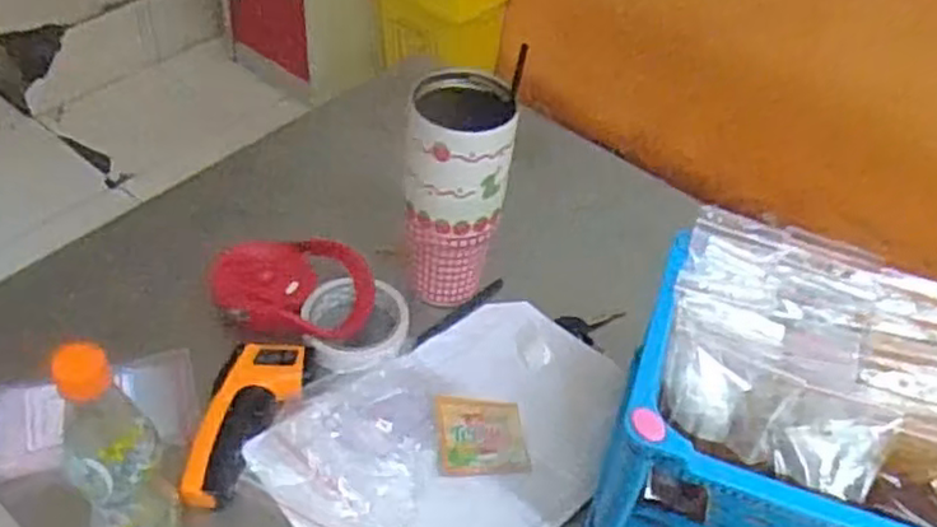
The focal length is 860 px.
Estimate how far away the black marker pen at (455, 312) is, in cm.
80.2
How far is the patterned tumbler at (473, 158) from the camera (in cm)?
76.7
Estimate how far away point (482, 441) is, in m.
0.710
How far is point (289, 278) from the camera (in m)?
0.766
